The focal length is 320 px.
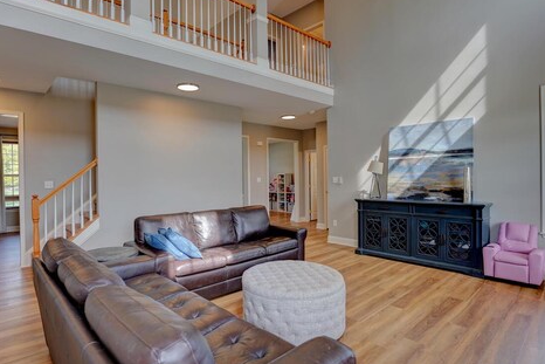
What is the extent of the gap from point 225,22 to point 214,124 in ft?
9.52

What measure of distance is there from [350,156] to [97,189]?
4078mm

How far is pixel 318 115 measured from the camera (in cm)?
681

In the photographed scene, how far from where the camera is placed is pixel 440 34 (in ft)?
15.4

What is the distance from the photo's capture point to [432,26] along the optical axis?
15.7 feet

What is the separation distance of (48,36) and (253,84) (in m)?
2.41

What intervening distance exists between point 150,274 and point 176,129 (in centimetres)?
274

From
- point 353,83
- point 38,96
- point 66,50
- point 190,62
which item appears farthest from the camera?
point 353,83

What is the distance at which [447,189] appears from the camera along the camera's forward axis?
457 centimetres

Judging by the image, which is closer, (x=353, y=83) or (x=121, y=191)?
(x=121, y=191)

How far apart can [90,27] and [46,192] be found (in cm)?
299

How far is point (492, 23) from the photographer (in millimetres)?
4265

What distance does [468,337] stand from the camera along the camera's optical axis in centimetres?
254

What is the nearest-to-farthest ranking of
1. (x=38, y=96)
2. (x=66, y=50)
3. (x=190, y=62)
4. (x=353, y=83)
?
(x=66, y=50) → (x=190, y=62) → (x=38, y=96) → (x=353, y=83)

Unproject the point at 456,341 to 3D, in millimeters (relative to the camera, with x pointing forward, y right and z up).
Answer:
(2490, 1389, -1205)

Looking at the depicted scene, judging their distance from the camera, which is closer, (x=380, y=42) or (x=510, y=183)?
(x=510, y=183)

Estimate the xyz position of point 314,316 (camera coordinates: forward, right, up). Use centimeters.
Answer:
(230, 29, -96)

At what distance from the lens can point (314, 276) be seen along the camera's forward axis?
263cm

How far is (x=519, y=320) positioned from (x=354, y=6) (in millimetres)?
5132

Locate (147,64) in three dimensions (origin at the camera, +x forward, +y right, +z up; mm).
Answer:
(3459, -1406, 1315)

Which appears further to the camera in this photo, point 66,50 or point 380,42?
point 380,42

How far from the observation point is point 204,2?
5.94 meters

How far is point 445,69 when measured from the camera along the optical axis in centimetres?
468
